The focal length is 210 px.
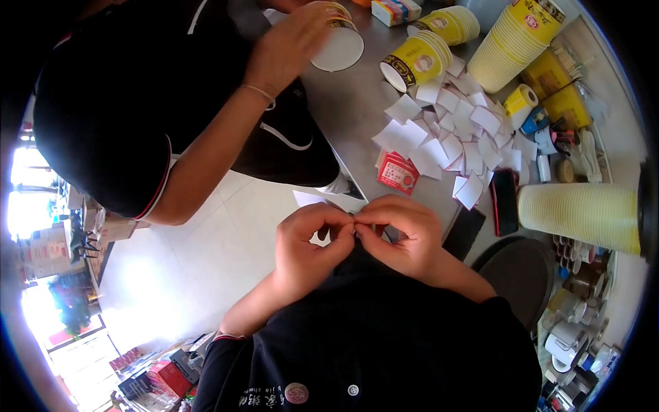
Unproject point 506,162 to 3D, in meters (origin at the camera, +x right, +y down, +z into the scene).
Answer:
(0.439, -0.117, 0.382)

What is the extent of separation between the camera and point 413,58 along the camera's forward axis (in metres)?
0.33

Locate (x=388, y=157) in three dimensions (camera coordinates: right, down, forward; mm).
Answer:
(123, -112, 433)

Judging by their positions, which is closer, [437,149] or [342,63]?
[342,63]

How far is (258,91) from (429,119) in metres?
0.38

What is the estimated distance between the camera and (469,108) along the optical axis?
0.40m

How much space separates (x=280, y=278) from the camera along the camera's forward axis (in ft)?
0.71

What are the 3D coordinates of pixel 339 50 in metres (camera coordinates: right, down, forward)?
(0.013, -0.243, 0.256)

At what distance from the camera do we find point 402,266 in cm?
21.1

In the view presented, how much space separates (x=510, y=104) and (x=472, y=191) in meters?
0.27

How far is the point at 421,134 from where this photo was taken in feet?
1.32

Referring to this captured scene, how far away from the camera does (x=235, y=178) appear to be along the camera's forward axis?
5.119ft

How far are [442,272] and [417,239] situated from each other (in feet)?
0.24

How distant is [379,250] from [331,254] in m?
0.05

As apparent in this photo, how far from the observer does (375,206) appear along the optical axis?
21.8cm

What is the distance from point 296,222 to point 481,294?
0.892 feet

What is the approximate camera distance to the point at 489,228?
40.9cm

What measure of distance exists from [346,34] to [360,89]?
0.26m

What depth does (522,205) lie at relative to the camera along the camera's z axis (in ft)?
1.26
